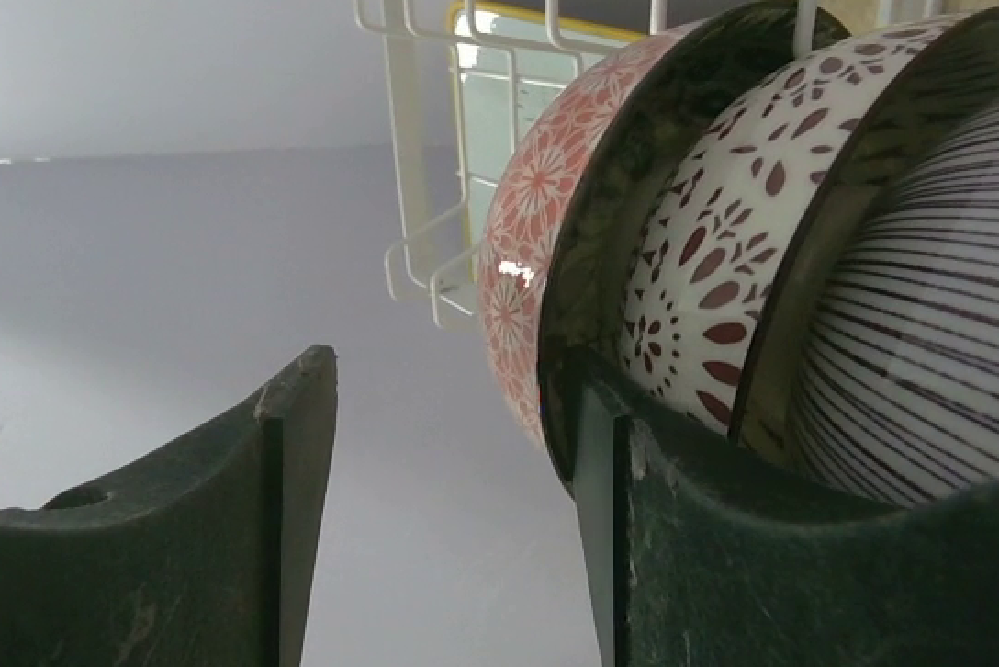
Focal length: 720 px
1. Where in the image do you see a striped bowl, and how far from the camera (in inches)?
<930, 355>, 3.3 in
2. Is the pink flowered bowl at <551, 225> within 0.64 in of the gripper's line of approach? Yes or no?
no
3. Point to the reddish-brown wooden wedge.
not visible
